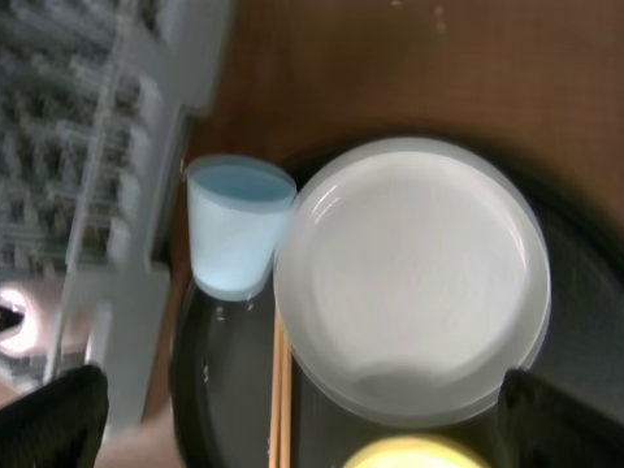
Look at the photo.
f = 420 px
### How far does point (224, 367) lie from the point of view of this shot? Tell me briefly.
That's 36.3 cm.

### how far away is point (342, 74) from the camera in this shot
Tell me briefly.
Somewhere near 34.4 cm.

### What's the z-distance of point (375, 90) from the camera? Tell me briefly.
Depth: 33.1 cm.

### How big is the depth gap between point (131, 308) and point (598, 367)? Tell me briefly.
11.4 cm more distance.

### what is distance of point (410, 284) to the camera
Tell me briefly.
30.2 cm or so.

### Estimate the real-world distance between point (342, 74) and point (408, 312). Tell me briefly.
I'd say 19.6 cm.

